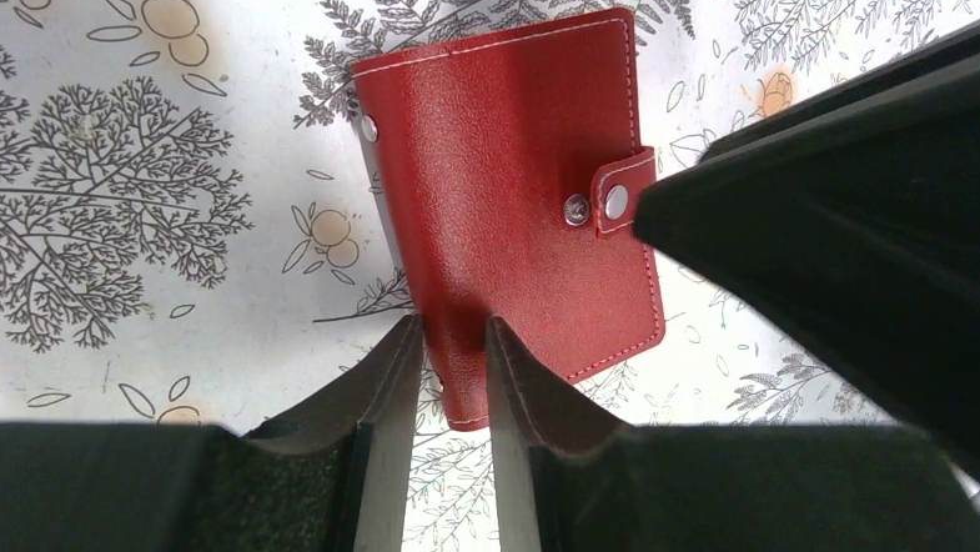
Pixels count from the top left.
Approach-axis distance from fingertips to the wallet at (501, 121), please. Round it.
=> 0.03 m ahead.
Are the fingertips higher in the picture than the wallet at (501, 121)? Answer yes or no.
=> No.
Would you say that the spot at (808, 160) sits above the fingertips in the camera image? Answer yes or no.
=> Yes.
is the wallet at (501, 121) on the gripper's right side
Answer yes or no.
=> yes
